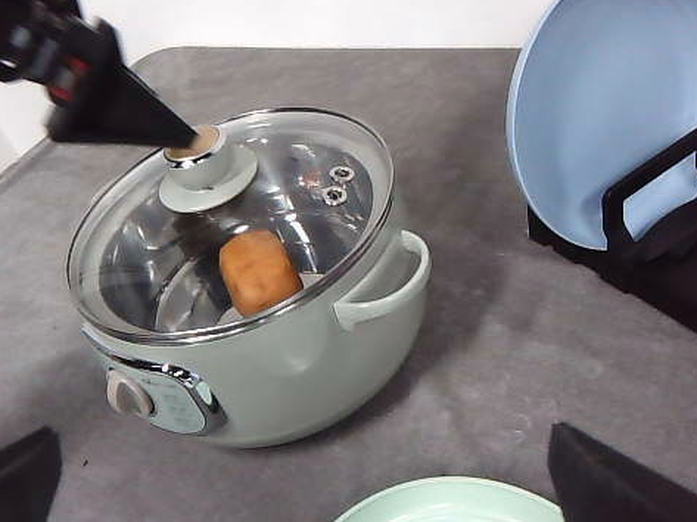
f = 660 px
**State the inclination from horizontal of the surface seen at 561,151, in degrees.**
70

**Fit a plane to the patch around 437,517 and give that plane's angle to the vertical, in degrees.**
64

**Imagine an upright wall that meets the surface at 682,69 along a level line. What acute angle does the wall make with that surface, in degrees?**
21

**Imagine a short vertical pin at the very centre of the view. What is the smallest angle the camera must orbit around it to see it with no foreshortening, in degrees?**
41

